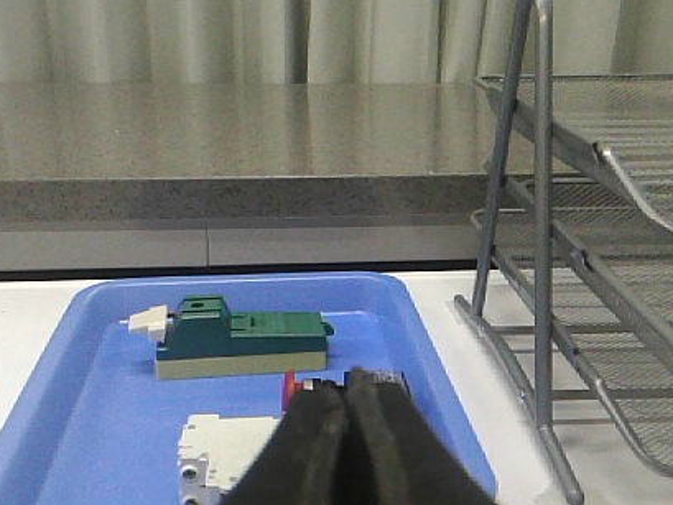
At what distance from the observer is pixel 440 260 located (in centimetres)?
78.7

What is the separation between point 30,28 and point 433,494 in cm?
141.0

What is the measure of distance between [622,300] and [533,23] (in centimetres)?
21.0

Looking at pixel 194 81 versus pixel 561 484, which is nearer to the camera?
pixel 561 484

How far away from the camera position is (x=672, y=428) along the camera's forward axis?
469 millimetres

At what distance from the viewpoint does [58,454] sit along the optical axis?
1.569 feet

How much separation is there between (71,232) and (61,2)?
28.57 inches

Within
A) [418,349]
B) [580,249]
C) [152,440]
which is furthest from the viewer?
[418,349]

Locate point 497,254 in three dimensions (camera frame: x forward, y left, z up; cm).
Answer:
(61.7, -12.4, -0.1)

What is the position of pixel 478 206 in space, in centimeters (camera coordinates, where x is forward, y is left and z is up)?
(76.7, -13.5, 4.4)

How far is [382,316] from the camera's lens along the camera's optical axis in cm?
65.6

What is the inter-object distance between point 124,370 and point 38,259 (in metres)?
0.225

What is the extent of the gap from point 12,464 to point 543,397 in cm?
29.9

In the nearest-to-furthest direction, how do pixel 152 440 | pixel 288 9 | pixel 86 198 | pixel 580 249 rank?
1. pixel 580 249
2. pixel 152 440
3. pixel 86 198
4. pixel 288 9

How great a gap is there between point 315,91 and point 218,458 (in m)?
0.918

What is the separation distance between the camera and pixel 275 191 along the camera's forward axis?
2.433 feet

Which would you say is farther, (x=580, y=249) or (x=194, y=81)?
(x=194, y=81)

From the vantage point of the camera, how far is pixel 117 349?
611 millimetres

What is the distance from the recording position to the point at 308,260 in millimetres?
776

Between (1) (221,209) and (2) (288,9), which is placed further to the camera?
(2) (288,9)

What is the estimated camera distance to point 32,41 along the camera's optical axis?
1344mm

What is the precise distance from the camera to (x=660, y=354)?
35.1 centimetres

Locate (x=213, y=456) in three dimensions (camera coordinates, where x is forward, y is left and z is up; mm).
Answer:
(418, 64, -105)
